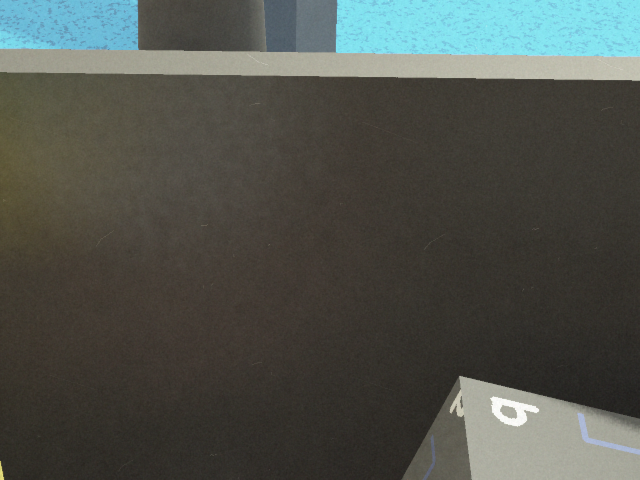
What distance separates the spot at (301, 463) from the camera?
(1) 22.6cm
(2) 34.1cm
(2) 34.1cm

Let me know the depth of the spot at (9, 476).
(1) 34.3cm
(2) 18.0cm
(1) 34.3cm

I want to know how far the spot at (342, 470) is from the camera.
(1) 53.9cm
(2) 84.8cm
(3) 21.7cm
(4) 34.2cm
(4) 34.2cm

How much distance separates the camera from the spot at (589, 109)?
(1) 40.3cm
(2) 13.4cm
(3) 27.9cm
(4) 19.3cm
(3) 27.9cm

